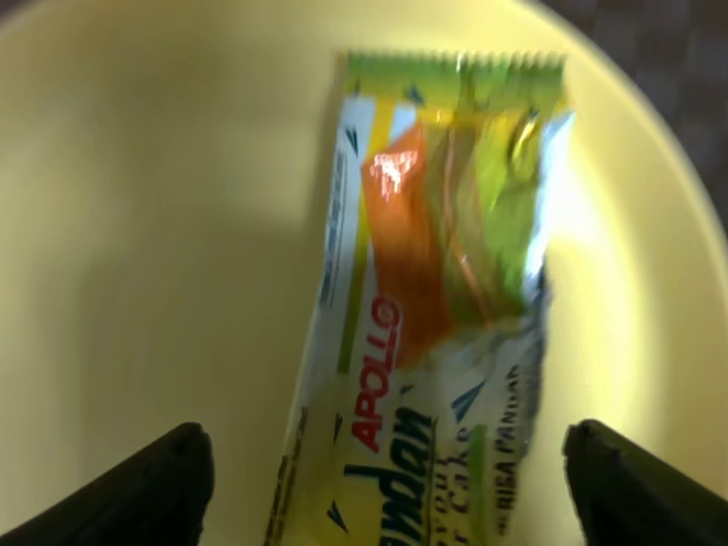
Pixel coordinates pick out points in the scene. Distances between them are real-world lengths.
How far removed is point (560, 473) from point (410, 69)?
0.10 m

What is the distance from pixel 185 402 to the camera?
0.12m

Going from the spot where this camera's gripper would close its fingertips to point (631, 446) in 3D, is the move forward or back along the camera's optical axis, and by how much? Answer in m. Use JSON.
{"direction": "back", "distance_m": 0.018}

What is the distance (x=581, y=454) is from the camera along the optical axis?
0.292ft

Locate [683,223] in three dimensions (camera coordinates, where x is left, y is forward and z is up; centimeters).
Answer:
(-6.7, 9.9, 1.0)

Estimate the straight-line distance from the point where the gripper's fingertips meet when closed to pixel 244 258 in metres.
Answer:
0.06

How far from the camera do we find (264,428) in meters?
0.12

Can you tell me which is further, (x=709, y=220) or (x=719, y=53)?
(x=719, y=53)

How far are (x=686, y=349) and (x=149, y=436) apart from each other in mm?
120

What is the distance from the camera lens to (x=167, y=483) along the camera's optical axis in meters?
0.08

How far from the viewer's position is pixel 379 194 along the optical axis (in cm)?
10.6

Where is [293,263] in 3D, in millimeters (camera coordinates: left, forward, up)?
(17, 121, 2)

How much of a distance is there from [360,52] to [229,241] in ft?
0.18

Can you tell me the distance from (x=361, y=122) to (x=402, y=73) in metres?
0.02

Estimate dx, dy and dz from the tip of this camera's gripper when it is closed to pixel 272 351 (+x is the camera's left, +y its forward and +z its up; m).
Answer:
(0.025, 0.022, 0.015)

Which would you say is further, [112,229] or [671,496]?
[112,229]

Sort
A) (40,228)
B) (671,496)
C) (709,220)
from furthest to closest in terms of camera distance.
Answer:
(40,228) → (709,220) → (671,496)

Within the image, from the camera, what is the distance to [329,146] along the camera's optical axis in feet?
0.41

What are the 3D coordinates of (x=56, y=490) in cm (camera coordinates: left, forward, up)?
(6.9, 11.3, -4.9)

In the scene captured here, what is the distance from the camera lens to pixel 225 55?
0.394 feet

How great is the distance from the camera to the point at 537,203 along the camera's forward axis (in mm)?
103

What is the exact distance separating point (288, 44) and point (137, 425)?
0.10 metres

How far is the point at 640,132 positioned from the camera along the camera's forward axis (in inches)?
3.98

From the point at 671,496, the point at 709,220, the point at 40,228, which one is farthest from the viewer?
the point at 40,228

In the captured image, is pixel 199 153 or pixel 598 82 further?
pixel 199 153

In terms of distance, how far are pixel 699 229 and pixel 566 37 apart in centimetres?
4.9

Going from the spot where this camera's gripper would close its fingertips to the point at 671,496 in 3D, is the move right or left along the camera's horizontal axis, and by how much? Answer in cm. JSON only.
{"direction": "right", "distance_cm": 3.7}
